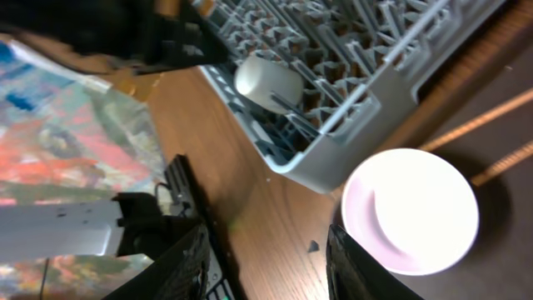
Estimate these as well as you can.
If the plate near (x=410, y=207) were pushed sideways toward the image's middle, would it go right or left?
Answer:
left
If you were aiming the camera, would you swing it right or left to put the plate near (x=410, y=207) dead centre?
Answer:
right
